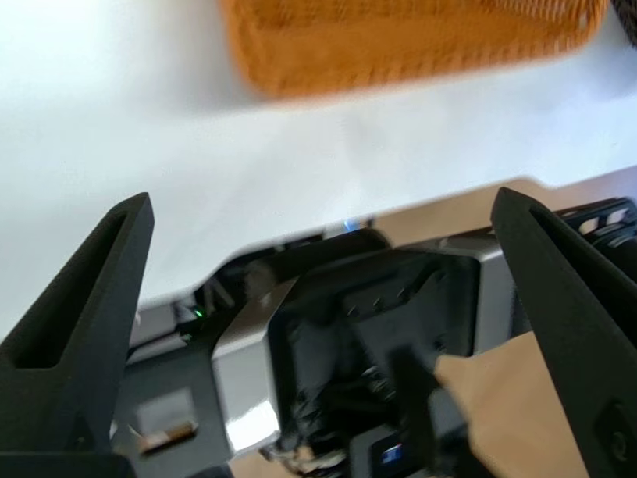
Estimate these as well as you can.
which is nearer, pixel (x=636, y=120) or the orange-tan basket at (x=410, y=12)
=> orange-tan basket at (x=410, y=12)
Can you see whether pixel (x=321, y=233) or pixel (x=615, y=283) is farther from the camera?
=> pixel (x=321, y=233)
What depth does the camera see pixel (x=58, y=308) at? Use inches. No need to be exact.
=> 3
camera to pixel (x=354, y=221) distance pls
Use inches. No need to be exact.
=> 18
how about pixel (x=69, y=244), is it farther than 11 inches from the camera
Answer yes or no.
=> yes
